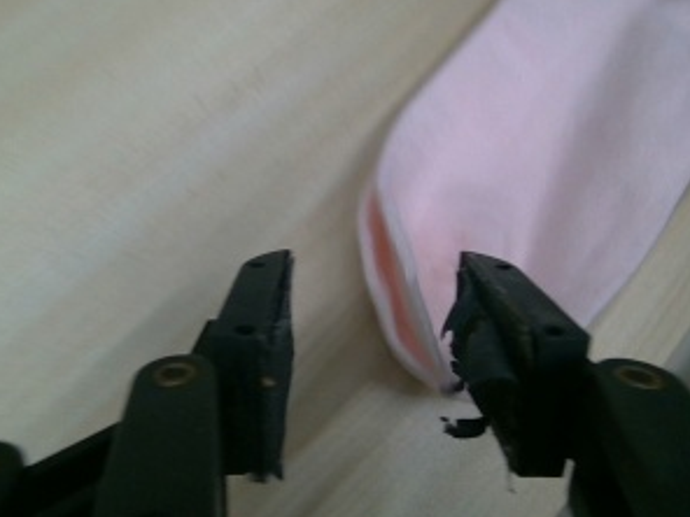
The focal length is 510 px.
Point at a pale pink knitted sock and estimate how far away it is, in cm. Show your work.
Location: (555, 133)
Edges: (465, 47), (665, 222)
Span in the image = sqrt((665 - 465)^2 + (222 - 47)^2) = 266 px
Actual span ≈ 8.5 cm
Depth = focal length * actual span / span in the image = 510 * 8.5 / 266 = 16.3 cm
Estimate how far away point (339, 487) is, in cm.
13.1
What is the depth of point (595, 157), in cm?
16.0
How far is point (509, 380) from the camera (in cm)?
7.8
